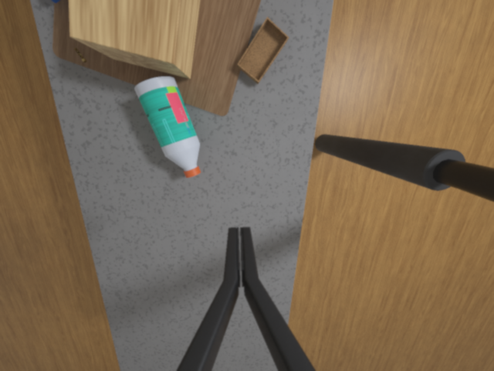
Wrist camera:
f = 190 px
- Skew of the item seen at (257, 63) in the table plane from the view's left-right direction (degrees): 54
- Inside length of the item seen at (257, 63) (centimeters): 8.2
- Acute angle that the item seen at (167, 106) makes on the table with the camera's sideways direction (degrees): 72
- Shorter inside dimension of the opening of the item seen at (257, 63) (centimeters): 4.4
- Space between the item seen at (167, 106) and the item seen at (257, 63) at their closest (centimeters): 11.1
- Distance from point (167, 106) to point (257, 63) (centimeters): 17.8
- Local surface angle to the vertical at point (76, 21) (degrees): 90
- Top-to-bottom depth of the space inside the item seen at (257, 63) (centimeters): 1.5
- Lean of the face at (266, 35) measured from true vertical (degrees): 90
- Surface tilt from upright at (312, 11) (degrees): 90
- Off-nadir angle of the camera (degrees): 18
